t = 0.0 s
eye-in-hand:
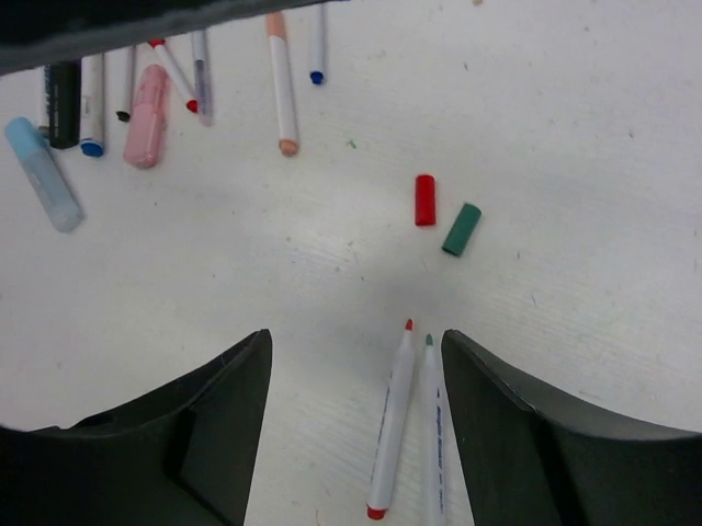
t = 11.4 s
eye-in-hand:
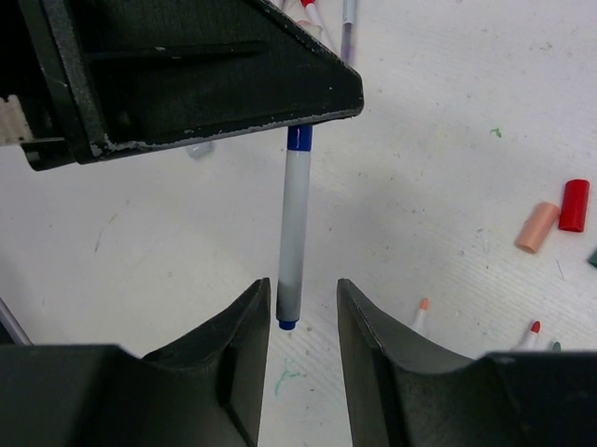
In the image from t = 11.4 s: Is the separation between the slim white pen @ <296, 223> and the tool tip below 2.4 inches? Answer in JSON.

{"value": true}

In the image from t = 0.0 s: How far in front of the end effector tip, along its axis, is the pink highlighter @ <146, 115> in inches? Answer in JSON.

{"value_in": 8.8}

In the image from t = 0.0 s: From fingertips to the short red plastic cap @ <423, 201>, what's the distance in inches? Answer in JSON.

{"value_in": 5.3}

